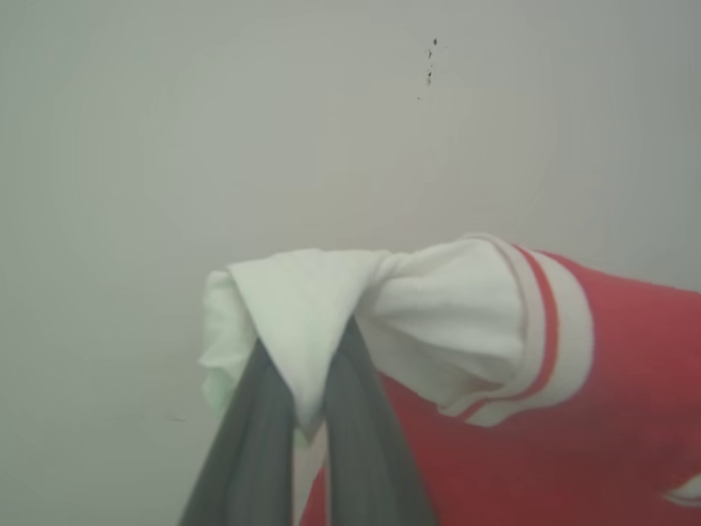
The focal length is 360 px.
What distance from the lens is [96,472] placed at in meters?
0.354

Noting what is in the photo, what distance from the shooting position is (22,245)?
0.282 metres

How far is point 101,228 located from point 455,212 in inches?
12.53

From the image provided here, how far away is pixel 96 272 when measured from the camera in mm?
300

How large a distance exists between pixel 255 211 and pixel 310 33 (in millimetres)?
153

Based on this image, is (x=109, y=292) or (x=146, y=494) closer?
(x=109, y=292)

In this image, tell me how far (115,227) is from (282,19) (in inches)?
8.80

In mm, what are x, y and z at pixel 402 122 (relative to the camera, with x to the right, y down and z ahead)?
(44, -123, 312)

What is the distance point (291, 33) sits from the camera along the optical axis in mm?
277

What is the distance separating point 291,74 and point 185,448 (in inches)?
14.90

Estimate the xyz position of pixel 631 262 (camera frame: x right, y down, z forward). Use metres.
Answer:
(0.297, -0.001, 0.395)

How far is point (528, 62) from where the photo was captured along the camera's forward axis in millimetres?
326

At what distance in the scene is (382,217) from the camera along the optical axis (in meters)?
0.332

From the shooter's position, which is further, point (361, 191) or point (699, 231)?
point (699, 231)

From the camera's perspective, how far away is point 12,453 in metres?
0.333

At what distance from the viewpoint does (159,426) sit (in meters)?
0.351

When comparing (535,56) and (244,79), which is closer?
(244,79)
